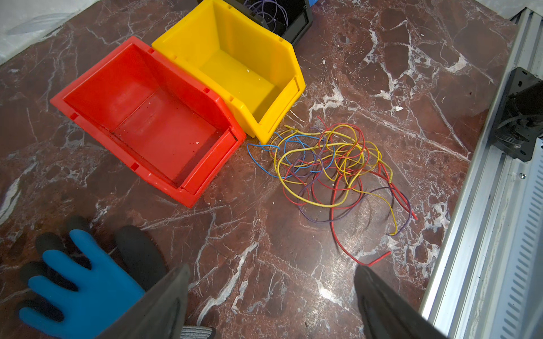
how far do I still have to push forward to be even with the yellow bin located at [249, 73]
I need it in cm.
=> Around 30.9 cm forward.
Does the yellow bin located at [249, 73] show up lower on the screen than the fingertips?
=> No.
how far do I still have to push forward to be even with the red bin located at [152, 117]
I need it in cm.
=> Around 23.6 cm forward.
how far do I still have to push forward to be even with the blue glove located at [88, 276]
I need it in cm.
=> Around 7.5 cm forward.
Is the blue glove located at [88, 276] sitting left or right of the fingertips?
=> Left for the blue glove located at [88, 276].
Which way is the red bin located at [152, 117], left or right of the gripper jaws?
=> I'm going with left.
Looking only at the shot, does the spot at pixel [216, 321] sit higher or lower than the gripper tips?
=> The spot at pixel [216, 321] is lower in the shot.
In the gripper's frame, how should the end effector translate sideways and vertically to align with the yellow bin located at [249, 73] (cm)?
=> Shift 3.7 cm to the left and 7.7 cm up.
